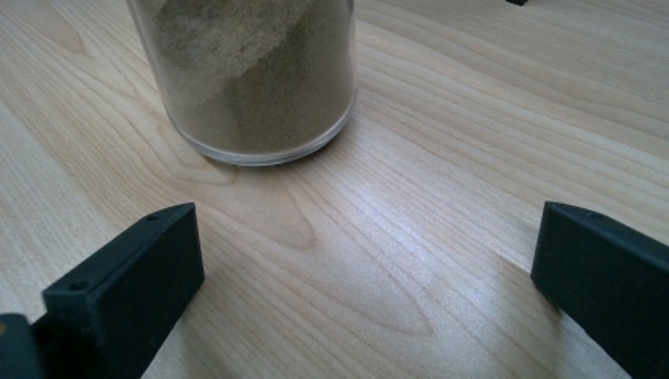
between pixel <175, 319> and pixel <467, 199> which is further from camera pixel <467, 199>
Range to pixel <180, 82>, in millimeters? 120 mm
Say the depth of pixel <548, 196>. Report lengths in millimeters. 139 mm
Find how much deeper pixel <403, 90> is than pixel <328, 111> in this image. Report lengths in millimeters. 41 mm
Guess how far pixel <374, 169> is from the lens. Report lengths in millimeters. 148 mm
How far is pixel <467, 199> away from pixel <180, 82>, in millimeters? 117 mm
